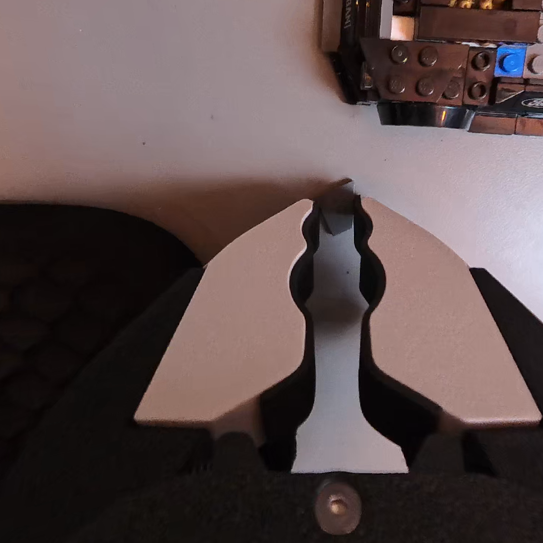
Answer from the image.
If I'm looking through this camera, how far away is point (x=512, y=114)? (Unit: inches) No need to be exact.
4 inches
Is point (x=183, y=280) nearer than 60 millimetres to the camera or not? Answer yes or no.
No
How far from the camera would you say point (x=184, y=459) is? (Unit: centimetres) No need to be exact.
6 centimetres
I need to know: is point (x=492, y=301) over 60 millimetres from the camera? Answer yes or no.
Yes
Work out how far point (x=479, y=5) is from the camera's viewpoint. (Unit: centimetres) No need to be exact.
9 centimetres
